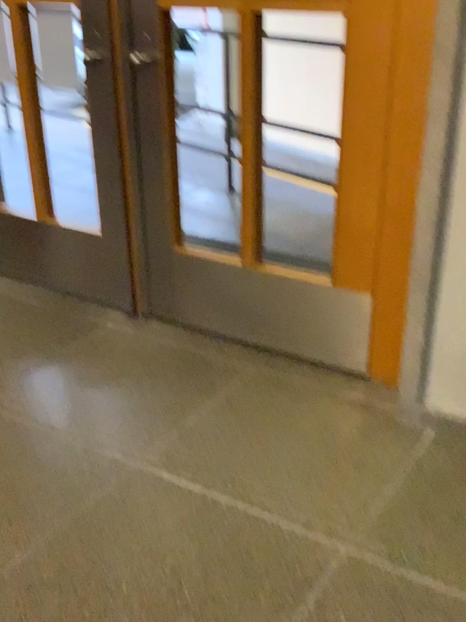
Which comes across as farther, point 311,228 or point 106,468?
point 311,228

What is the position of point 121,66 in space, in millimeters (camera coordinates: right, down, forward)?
(-400, -874, 2767)

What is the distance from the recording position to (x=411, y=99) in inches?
87.7

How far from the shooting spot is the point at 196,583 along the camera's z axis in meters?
1.80

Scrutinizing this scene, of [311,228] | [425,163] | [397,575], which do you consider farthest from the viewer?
[311,228]

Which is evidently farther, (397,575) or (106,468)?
(106,468)

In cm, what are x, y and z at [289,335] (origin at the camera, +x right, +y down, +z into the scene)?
(21, 9, 280)

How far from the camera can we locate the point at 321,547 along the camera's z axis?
1900 millimetres

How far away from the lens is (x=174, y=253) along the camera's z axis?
2.97 metres

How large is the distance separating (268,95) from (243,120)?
1569 millimetres

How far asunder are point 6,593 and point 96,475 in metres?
0.46

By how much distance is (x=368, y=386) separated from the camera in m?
2.60

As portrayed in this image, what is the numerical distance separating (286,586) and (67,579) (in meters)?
0.52

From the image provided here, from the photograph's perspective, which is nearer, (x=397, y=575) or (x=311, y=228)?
(x=397, y=575)

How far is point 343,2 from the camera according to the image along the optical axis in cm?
225

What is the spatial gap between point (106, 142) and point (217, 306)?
75 centimetres

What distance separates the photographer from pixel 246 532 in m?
1.95

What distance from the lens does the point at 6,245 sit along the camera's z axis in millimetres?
3521

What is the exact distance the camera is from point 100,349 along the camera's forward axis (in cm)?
287

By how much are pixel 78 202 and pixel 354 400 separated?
245 centimetres

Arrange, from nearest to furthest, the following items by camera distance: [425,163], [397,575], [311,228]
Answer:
[397,575] → [425,163] → [311,228]

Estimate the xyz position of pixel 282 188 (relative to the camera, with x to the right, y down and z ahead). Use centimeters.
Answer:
(27, -67, 419)

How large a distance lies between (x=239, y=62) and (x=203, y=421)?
1.16 metres
